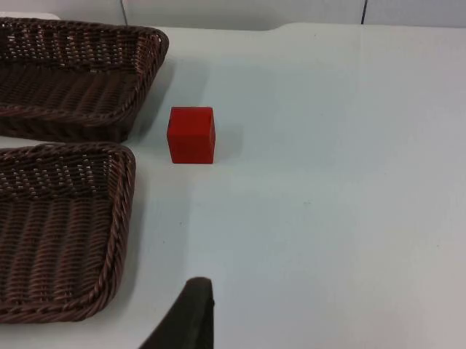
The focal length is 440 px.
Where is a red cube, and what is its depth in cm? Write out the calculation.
Position in the image: (191, 134)
Opposite edges: (191, 107), (191, 163)
Apparent span = 163 - 107 = 56 px
Real span ~ 6.6 cm
Distance from the camera = focal length * real span / apparent span = 440 * 6.6 / 56 = 51.9 cm
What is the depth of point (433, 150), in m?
0.528
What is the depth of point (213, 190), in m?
0.504
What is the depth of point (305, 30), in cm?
70.7
